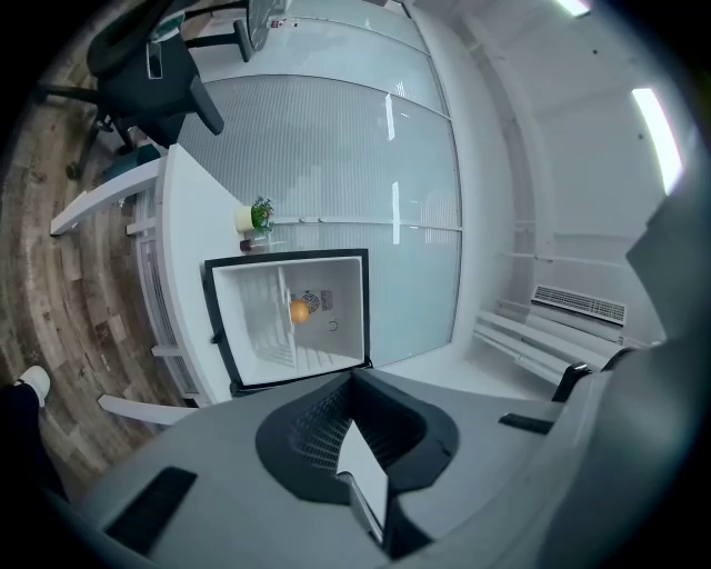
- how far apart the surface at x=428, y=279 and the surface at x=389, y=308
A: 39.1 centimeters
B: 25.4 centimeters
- A
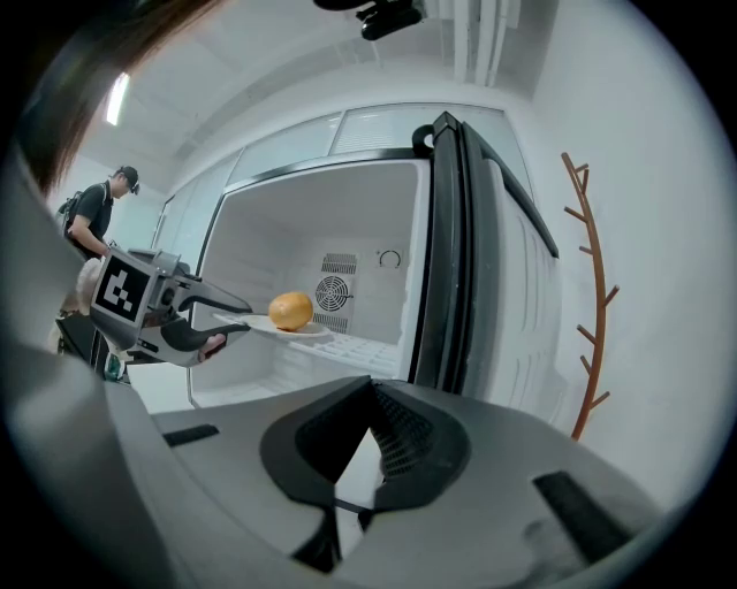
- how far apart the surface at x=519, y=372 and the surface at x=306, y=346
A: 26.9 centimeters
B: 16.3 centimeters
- A
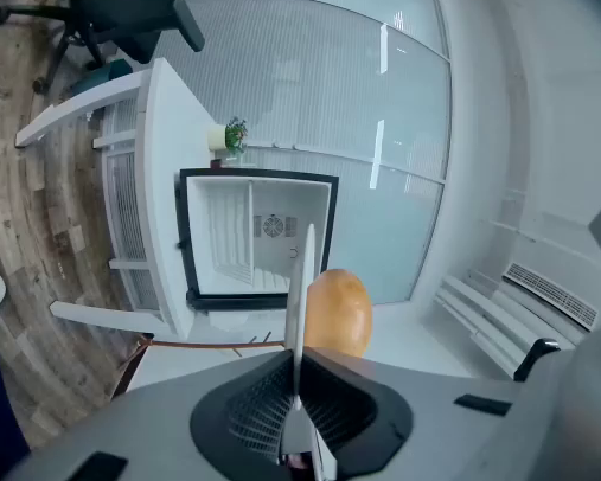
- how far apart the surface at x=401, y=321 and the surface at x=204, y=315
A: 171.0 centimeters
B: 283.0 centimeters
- A
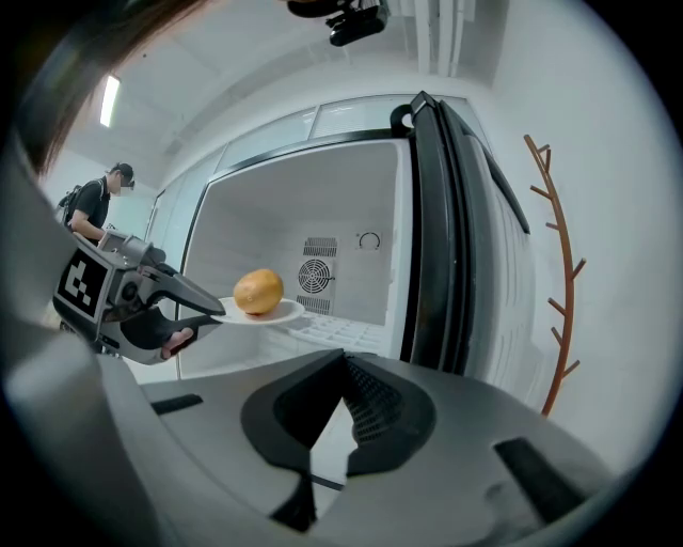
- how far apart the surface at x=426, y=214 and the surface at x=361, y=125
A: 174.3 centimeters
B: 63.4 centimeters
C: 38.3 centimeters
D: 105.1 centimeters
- D
